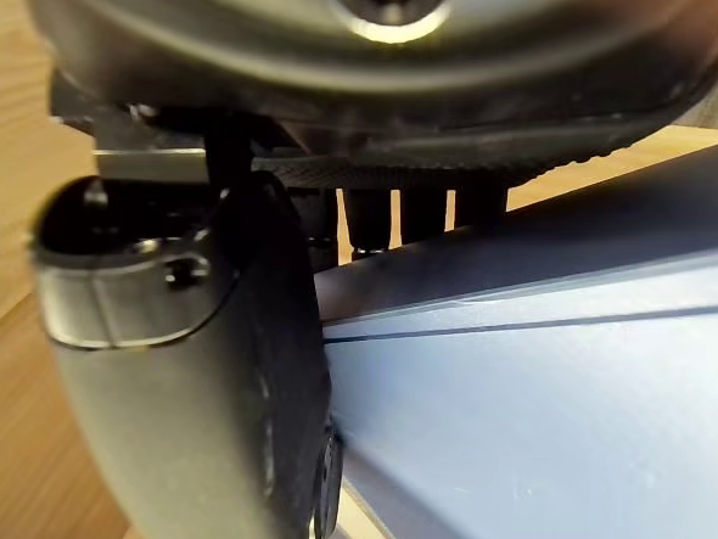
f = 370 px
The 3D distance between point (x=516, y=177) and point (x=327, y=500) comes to 8.2 cm.
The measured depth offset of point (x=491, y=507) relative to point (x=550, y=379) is 2.1 cm.
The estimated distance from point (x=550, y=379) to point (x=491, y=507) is 4.3 cm.
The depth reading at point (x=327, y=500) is 8.0 cm.
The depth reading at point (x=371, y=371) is 8.1 cm.
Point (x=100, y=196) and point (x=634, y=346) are 8.1 cm apart.
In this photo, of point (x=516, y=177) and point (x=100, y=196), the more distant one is point (x=516, y=177).
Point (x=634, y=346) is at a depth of 5.4 cm.
